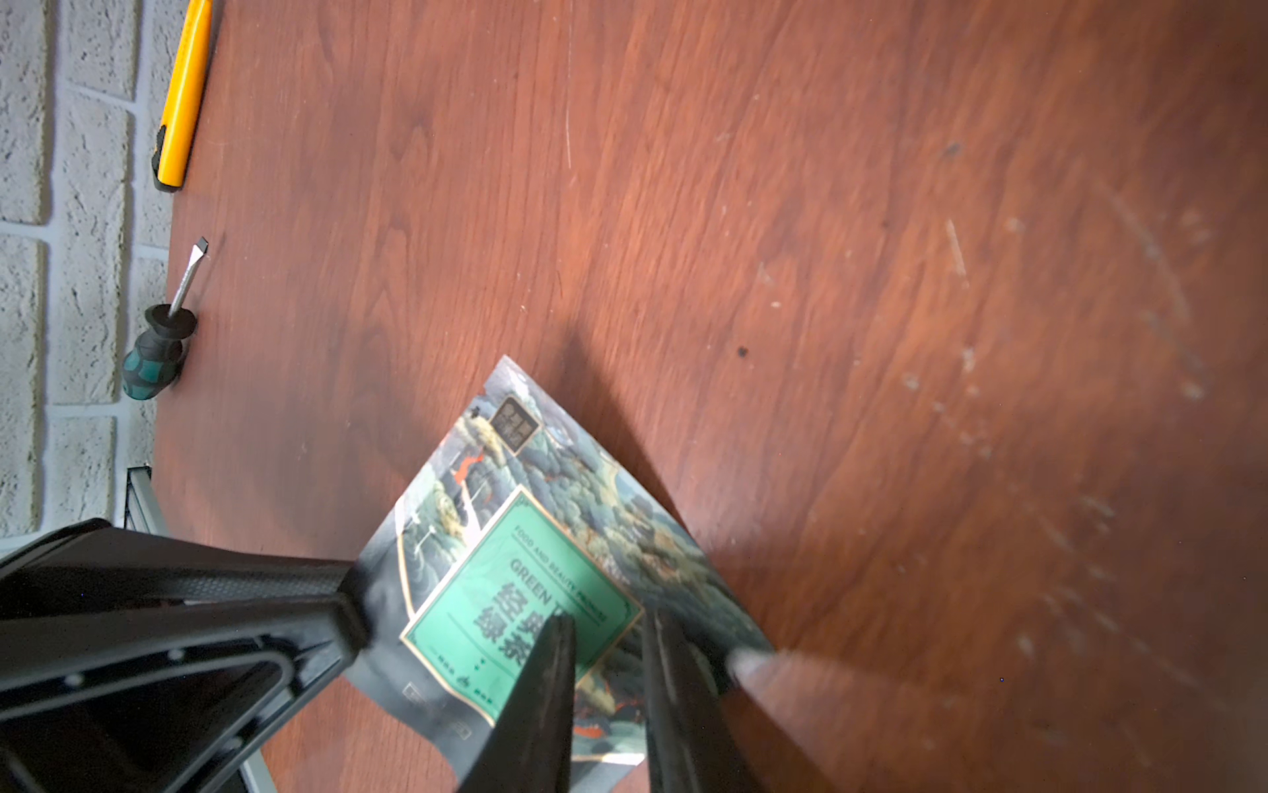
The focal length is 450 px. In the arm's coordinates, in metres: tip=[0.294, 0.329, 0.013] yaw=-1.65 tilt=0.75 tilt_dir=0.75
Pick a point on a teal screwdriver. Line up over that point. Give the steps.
Teal screwdriver: pixel (156, 356)
Spot straight below the gripper: (617, 640)
Gap right in the picture: about -0.403 m
Gap up in the picture: about 0.073 m
Picture right, in the arm's axes = (cos(yaw), sin(yaw)) = (cos(-1.65), sin(-1.65)) = (-0.079, -0.997)
Picture up, in the arm's axes = (-sin(yaw), cos(yaw)) = (0.997, -0.079)
Move = gap right * picture right + gap up * picture up = -0.403 * (-0.079, -0.997) + 0.073 * (0.997, -0.079) = (0.105, 0.396) m
Target = tip + move = (0.294, 0.329) + (0.105, 0.396) = (0.399, 0.725) m
Length of the move = sqrt(0.105^2 + 0.396^2) = 0.410 m
Lined up to begin with (within 0.02 m)? 0.410 >= 0.02, so no
